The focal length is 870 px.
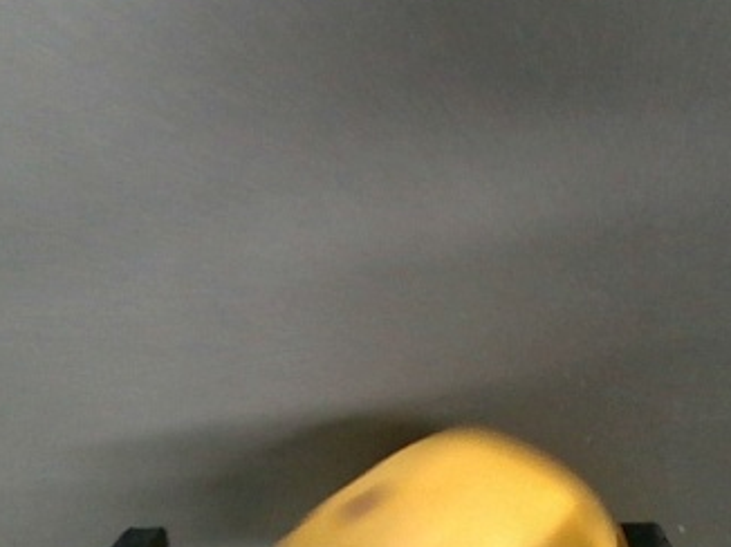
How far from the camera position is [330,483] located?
0.605ft

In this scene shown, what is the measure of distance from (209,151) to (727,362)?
0.360 feet

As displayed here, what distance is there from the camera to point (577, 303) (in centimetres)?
16.7

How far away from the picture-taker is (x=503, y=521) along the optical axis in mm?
148

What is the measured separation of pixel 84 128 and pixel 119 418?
0.193 ft

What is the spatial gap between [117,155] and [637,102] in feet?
0.302

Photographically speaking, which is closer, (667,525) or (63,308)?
(63,308)

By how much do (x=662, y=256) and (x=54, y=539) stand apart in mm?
139

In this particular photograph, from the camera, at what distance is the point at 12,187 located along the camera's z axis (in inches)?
6.25

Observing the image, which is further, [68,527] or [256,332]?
[68,527]

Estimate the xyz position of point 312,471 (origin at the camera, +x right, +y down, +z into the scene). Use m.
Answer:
(-0.011, 0.041, 0.183)

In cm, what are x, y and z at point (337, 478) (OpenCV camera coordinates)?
(-0.6, 4.3, 18.4)

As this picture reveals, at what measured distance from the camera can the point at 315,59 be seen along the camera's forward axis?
0.148m

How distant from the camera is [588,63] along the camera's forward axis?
0.147 m

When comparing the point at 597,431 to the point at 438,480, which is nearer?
the point at 438,480

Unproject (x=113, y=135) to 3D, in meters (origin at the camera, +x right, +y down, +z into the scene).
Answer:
(-0.043, -0.024, 0.154)

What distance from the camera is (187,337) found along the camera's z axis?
171 mm

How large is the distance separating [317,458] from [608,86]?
0.094 metres

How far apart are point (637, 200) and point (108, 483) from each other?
0.121 m

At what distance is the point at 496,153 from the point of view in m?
0.154

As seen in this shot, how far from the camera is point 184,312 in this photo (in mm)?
169
